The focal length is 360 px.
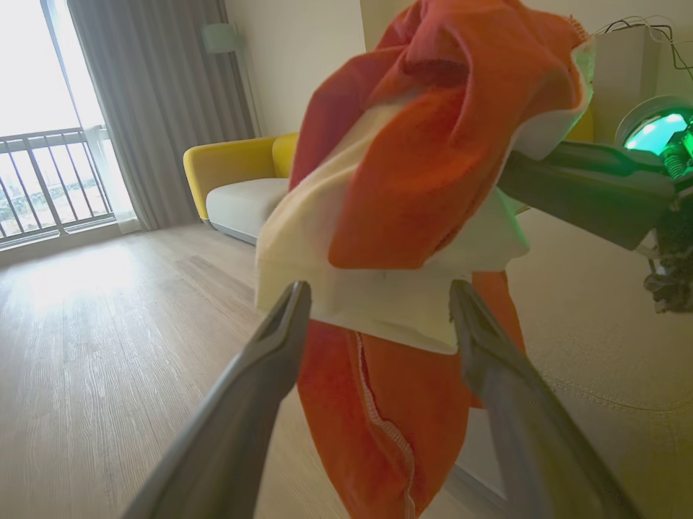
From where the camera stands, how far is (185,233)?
9.469 feet

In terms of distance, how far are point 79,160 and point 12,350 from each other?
2163 mm

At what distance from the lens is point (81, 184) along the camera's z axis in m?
3.102

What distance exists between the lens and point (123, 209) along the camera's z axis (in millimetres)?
3250

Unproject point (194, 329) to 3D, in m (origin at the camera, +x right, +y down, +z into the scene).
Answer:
(-0.556, 0.259, 1.383)

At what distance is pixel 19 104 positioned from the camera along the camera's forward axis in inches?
109.29

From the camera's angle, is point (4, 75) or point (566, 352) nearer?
point (566, 352)

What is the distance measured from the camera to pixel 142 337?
4.571 ft

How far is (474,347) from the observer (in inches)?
3.26

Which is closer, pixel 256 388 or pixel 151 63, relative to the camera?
pixel 256 388

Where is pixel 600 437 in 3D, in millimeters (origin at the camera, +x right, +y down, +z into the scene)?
(271, 193, 348)

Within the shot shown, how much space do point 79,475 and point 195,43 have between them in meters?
3.491

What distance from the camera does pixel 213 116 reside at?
3.437 m

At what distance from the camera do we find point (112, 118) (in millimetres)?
3005

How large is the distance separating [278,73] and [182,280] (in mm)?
2056

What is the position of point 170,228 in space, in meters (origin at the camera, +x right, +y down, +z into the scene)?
(-1.499, -0.271, 3.202)

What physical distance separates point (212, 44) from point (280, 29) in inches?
31.00

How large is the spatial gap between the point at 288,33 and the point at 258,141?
886mm

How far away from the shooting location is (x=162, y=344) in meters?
1.312

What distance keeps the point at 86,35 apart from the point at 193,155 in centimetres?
133.0

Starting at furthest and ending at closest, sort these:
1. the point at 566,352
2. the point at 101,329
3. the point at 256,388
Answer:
the point at 101,329 → the point at 566,352 → the point at 256,388

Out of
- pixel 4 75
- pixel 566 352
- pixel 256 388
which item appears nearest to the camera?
pixel 256 388
